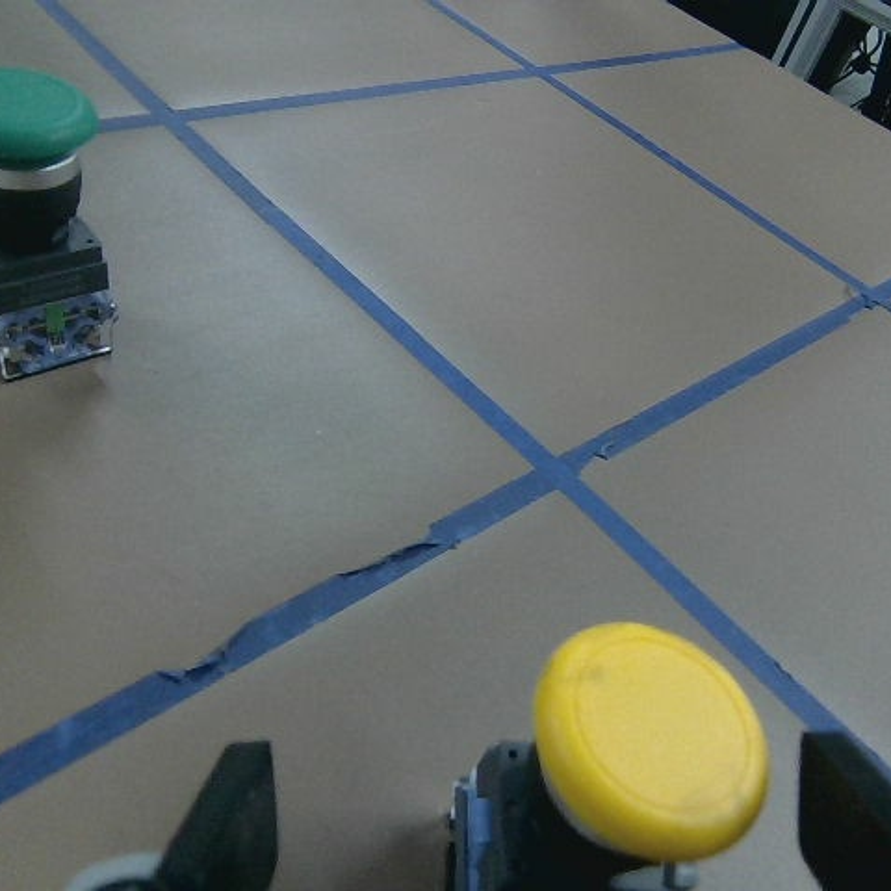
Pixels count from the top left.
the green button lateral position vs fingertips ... left: 118 mm
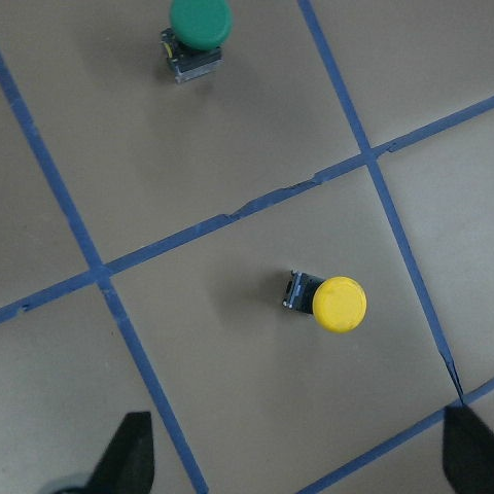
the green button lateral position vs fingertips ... left: 48 mm
